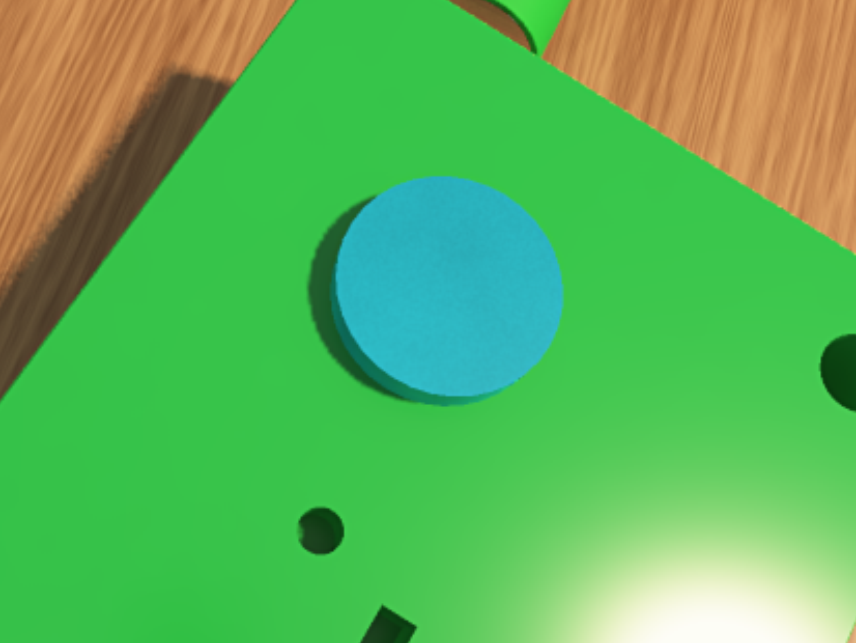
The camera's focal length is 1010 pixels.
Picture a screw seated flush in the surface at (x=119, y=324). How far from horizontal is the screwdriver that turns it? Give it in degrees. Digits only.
90
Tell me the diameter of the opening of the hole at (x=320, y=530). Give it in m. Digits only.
0.008
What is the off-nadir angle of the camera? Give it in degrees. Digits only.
22
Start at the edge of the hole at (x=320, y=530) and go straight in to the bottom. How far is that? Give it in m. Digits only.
0.011
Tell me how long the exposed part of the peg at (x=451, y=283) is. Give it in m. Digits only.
0.007
